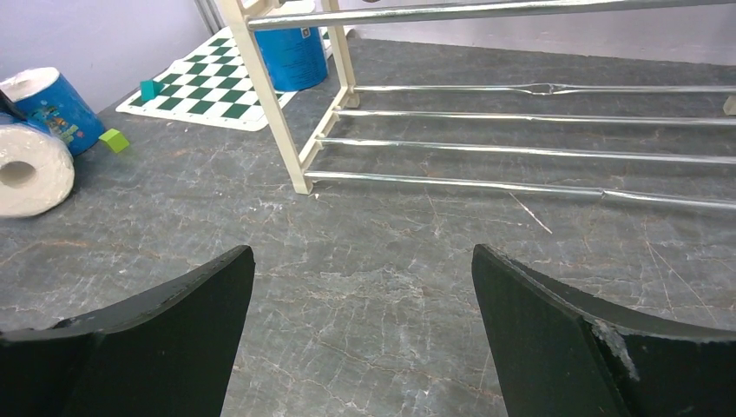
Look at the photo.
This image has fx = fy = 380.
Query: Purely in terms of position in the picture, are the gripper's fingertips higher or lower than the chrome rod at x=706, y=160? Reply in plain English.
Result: In the picture, the gripper's fingertips appear lower than the chrome rod at x=706, y=160.
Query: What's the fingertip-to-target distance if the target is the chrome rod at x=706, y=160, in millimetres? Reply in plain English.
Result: The gap between the jaw tips and the chrome rod at x=706, y=160 is about 367 millimetres.
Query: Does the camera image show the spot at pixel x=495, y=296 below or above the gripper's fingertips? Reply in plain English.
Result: The spot at pixel x=495, y=296 appears below the gripper's fingertips in the camera image.
